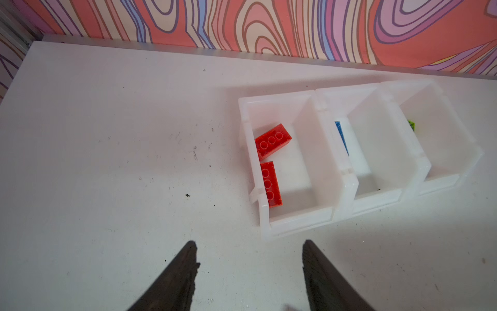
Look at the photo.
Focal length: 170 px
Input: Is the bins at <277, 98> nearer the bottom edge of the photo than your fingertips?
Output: No.
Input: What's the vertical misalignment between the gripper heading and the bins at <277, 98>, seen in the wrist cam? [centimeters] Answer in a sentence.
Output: Viewed through the wrist-mounted camera, the bins at <277, 98> are displaced vertically from the gripper's boresight by 3.9 cm up.
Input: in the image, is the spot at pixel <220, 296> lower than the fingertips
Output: Yes.
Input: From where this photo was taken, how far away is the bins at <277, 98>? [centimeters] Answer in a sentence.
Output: Along the camera's viewing axis, the bins at <277, 98> are 25.6 cm out.
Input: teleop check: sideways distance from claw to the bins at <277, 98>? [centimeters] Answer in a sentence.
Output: To be in line with the bins at <277, 98>, the fingertips should slide 4.4 cm right.
